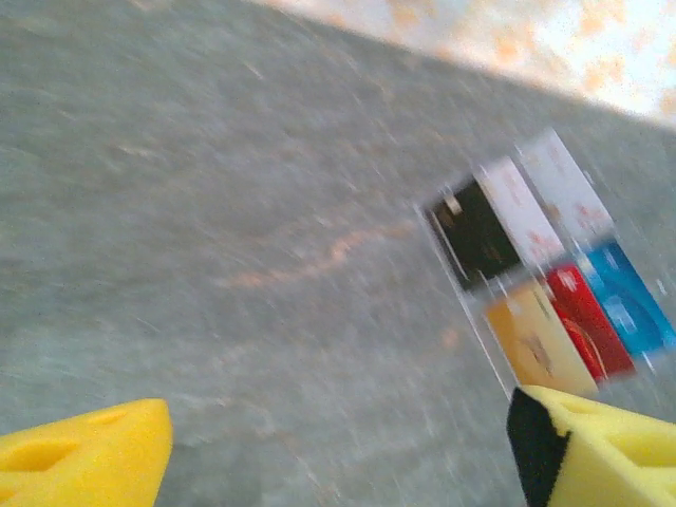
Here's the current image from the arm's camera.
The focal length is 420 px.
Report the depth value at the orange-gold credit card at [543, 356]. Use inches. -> About 12.5 inches.
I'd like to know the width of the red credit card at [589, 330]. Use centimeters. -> About 2.9 centimeters.
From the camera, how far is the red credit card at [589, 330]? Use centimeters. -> About 30.3 centimeters.
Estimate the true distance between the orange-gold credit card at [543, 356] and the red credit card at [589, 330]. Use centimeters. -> About 3.8 centimeters.
